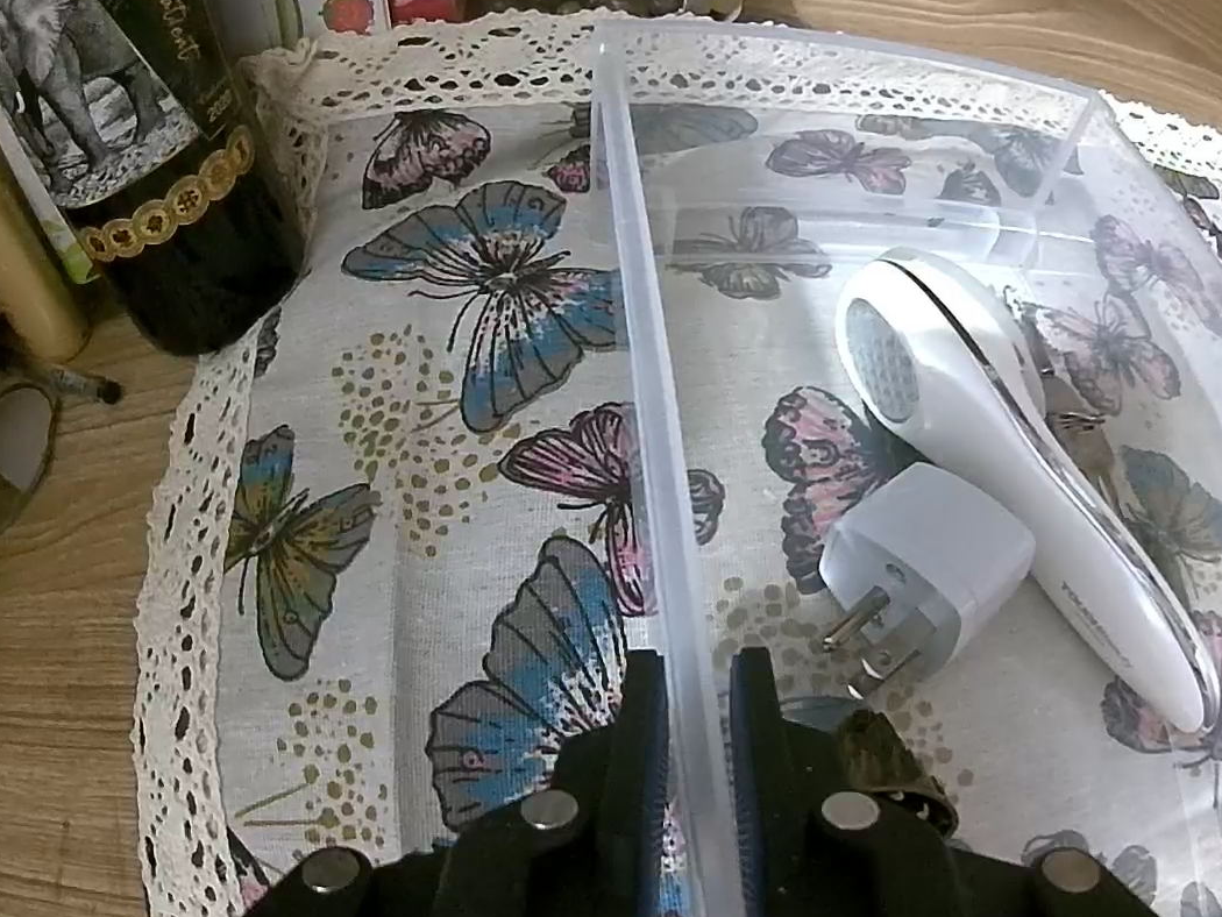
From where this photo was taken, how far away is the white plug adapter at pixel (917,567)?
134 mm
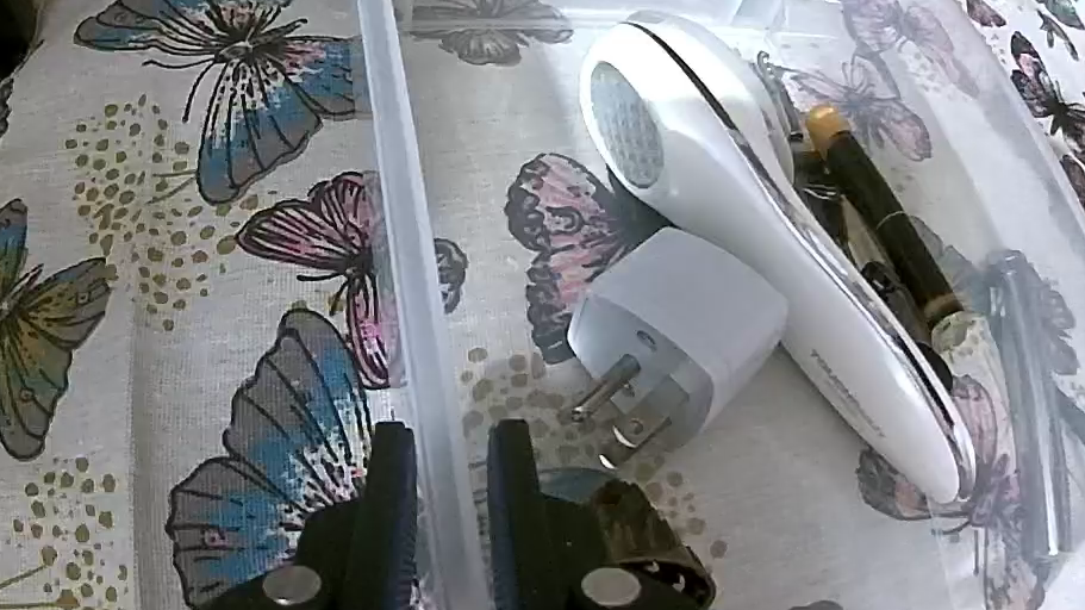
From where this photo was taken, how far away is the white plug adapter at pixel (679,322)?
137 mm
